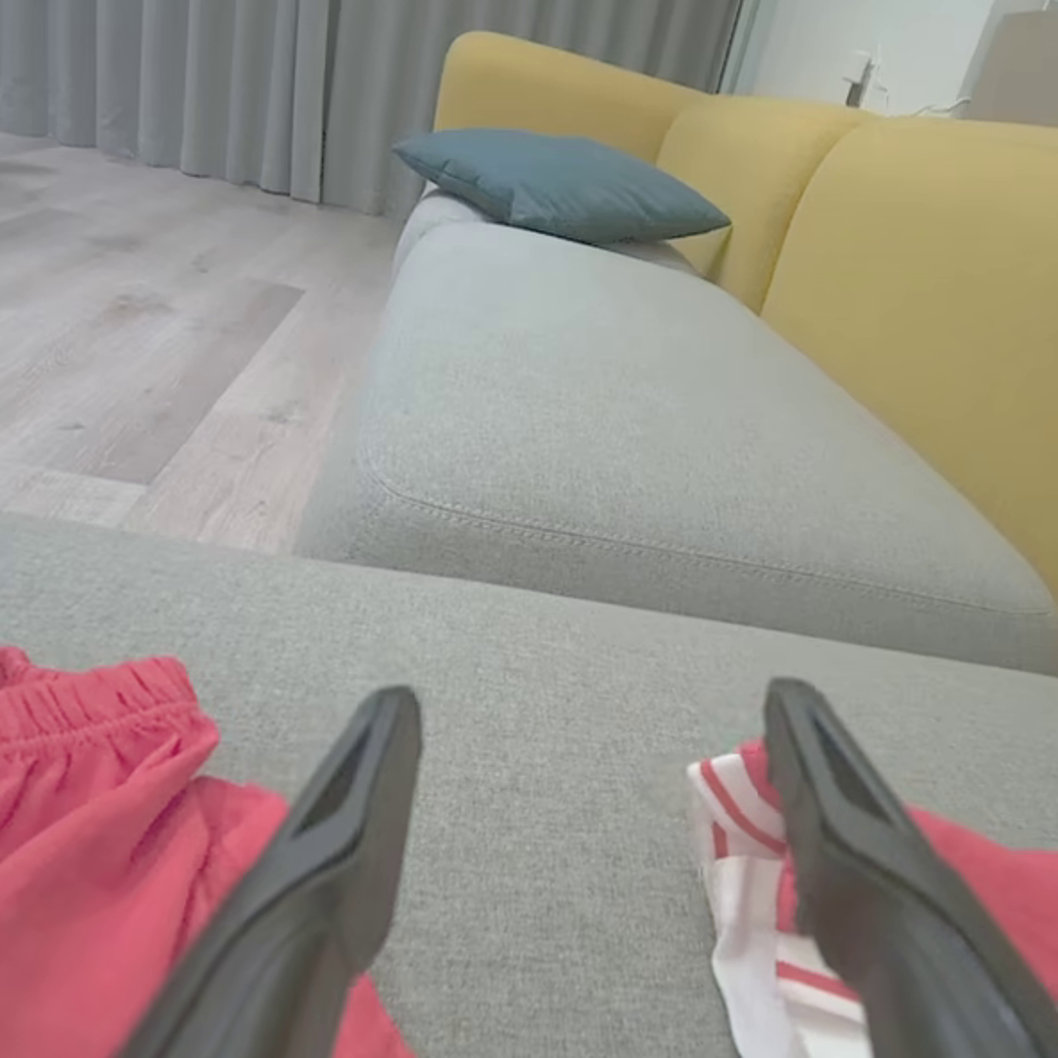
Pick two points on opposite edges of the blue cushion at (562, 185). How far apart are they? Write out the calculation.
Real span: about 65.7 cm
Edge pixels: (394, 146), (730, 224)
Span in pixels = sqrt((730 - 394)^2 + (224 - 146)^2) = 345 px
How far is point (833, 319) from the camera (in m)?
1.216
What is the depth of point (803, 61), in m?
2.381
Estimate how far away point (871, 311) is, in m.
1.116
